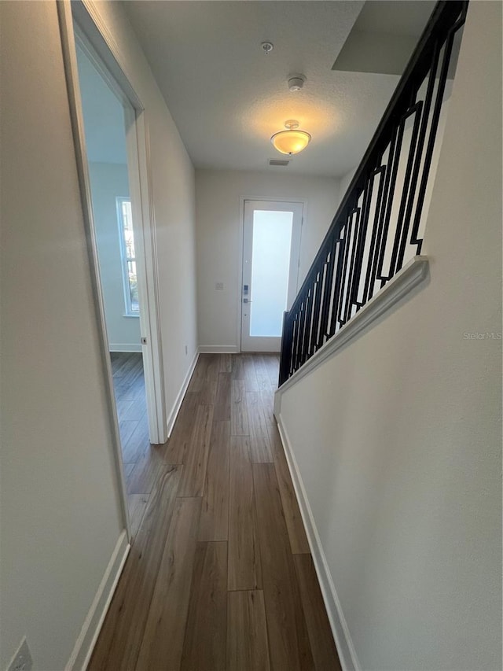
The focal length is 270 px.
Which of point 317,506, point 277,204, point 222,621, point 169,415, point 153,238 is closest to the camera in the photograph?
point 222,621

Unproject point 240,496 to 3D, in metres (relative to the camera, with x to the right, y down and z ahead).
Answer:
(-0.07, 1.05, 1.75)

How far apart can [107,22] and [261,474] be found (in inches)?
100

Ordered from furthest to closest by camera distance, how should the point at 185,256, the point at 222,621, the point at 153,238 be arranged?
the point at 185,256 > the point at 153,238 > the point at 222,621

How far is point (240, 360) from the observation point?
4.11 m

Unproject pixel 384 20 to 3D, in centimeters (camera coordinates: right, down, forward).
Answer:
(76, -180, 153)

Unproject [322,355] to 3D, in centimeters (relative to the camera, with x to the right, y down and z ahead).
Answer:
(38, 11, 144)

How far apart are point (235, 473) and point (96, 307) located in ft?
4.91

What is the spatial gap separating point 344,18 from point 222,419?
9.16 feet

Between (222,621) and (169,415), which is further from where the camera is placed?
(169,415)

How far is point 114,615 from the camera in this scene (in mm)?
1141

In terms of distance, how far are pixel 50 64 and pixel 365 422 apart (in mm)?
1470

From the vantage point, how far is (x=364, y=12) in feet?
4.89

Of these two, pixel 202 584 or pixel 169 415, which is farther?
pixel 169 415

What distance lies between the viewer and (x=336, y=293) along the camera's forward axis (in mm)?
1381

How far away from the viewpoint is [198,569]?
1.32 meters

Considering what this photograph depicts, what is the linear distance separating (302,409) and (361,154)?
9.56ft

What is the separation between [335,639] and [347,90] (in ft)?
10.2

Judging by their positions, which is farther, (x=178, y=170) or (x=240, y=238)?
(x=240, y=238)

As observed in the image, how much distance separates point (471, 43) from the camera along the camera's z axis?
568 mm

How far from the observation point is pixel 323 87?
1878mm

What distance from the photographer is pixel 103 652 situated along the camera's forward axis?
3.39 ft

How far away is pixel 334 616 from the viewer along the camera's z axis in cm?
111
